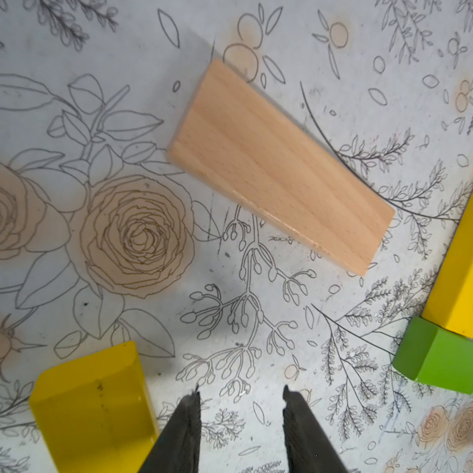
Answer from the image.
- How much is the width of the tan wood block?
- Approximately 30 millimeters.
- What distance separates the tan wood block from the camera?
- 86 millimeters or so.
